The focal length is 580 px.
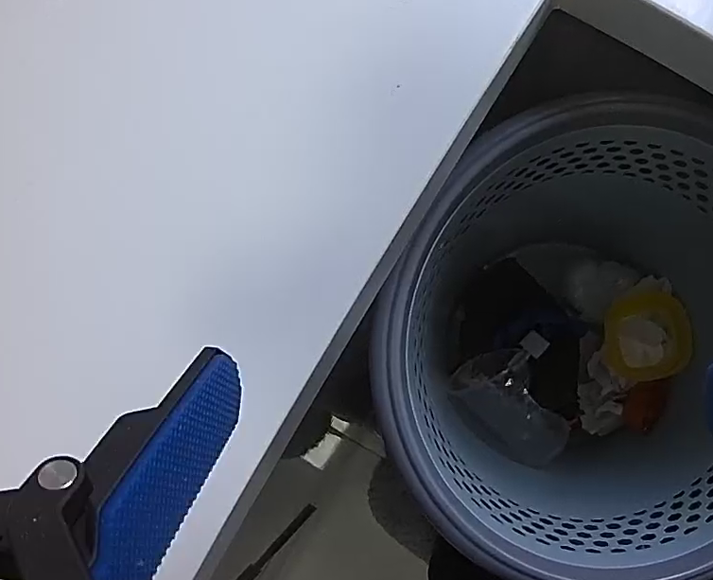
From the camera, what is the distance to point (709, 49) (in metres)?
0.197

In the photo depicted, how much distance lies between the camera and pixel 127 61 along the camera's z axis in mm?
227

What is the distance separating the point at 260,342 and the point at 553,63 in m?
0.197

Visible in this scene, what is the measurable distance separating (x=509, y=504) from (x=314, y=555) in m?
0.723

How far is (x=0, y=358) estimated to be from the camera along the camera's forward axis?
220mm

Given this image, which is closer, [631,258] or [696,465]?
[696,465]

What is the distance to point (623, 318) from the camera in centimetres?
44.0

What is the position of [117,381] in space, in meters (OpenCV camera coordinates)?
(-0.093, 0.038, 0.210)

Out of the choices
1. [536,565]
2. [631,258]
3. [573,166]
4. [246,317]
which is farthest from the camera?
[631,258]

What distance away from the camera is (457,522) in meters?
0.251

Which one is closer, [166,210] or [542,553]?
[166,210]

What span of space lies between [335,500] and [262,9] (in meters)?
0.868

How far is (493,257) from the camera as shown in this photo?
0.473m

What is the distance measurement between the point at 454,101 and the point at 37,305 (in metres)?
0.190

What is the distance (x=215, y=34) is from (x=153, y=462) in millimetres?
189

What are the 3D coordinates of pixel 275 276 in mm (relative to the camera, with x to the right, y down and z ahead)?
(-29, -4, 206)

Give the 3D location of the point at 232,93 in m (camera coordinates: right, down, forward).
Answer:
(-0.051, -0.075, 0.217)

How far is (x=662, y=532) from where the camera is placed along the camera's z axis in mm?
281

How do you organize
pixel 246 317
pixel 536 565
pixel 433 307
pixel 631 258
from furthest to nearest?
pixel 631 258
pixel 433 307
pixel 536 565
pixel 246 317

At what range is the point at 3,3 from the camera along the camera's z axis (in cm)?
24.8

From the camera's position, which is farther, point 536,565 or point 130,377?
point 536,565

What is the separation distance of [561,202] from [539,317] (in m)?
0.107

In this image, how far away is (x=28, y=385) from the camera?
217mm
